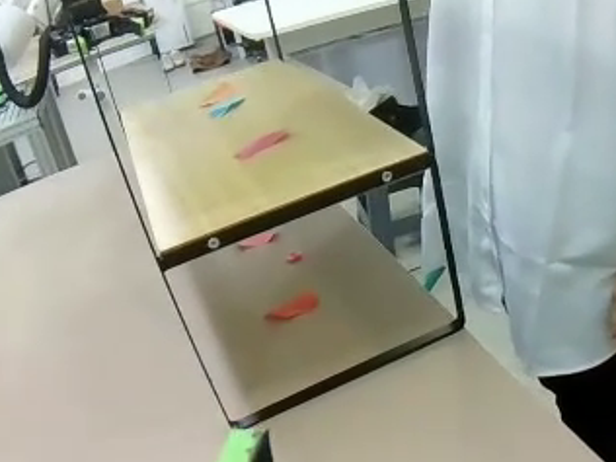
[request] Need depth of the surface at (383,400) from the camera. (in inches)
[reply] 20.4
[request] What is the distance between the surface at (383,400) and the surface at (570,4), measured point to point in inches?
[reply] 14.7
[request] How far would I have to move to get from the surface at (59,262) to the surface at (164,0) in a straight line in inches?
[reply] 170.8
